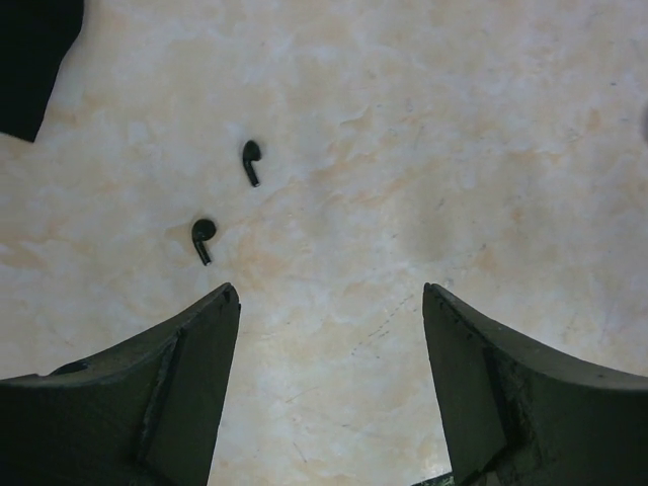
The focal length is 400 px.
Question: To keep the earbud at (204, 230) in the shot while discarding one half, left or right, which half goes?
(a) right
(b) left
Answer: a

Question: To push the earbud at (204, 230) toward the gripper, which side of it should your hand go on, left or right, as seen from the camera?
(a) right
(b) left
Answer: b

